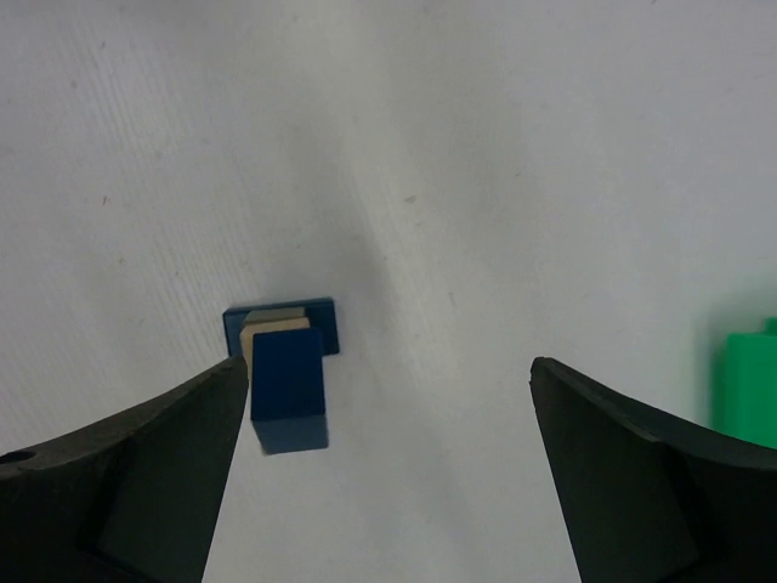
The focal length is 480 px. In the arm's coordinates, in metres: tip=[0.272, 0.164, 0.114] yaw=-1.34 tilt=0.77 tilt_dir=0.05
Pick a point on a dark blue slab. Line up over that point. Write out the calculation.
Dark blue slab: at (319, 310)
Spot straight below the gripper: (357, 303)
Error right in the image ≈ -0.022 m
Error up in the image ≈ -0.001 m
Image right, in the arm's axes = (cos(yaw), sin(yaw)) = (cos(-1.34), sin(-1.34)) = (0.229, -0.973)
Image up, in the arm's axes = (-sin(yaw), cos(yaw)) = (0.973, 0.229)
Move = error right · image right + error up · image up = -0.022 · (0.229, -0.973) + (-0.001) · (0.973, 0.229) = (-0.006, 0.021) m
New position = tip + move = (0.272, 0.164) + (-0.006, 0.021) = (0.266, 0.185) m
Distance to move = √((-0.006)² + 0.021²) = 0.022 m
Lined up before moving (within 0.02 m)? 0.022 ≥ 0.02, so no
